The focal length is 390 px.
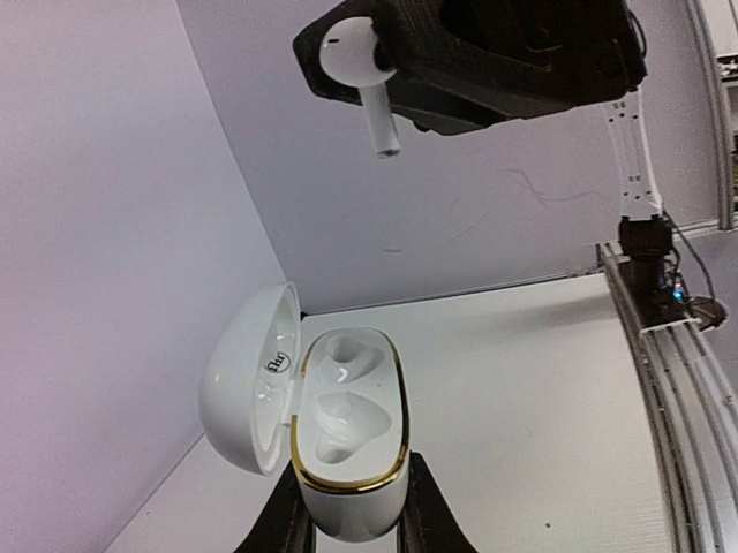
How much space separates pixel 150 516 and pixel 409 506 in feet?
2.052

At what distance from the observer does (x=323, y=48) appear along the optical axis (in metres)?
0.072

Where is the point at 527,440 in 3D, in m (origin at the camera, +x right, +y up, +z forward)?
(0.202, -0.204, 0.410)

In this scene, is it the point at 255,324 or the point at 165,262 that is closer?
the point at 255,324

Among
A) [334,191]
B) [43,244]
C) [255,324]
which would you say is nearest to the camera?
[255,324]

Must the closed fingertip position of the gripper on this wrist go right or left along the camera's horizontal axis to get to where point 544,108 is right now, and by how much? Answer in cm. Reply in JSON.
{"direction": "right", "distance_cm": 5.2}

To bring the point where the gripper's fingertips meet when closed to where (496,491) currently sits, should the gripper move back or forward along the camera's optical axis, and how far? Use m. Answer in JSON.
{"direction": "forward", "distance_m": 0.270}

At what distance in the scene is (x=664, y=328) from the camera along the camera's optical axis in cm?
44.4

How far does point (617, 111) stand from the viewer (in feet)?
1.305

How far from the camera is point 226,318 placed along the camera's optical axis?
2.616ft

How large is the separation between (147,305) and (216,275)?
0.616 ft

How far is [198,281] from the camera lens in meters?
0.743

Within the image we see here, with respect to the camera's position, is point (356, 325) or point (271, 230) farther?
point (271, 230)

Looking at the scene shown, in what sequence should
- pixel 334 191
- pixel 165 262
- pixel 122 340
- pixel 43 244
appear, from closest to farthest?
1. pixel 43 244
2. pixel 122 340
3. pixel 165 262
4. pixel 334 191

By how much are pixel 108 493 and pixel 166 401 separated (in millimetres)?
203

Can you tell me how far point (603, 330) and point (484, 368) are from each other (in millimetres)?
201

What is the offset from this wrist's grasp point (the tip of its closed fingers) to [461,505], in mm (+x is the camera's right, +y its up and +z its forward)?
(112, -203, 271)

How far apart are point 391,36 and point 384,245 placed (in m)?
0.811

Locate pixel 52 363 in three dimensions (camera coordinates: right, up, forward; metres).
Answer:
(-0.452, -0.138, 0.445)

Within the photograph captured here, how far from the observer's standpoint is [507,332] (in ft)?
2.059

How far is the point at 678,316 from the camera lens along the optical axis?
1.459 ft

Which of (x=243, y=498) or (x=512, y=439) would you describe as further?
(x=243, y=498)

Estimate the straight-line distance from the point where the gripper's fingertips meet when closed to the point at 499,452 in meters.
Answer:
0.397

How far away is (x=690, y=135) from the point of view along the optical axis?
54.8 cm

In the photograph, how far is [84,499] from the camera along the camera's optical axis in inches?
16.98

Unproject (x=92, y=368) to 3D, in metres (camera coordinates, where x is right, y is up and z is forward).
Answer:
(-0.418, -0.154, 0.507)

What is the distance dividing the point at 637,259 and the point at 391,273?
535 millimetres
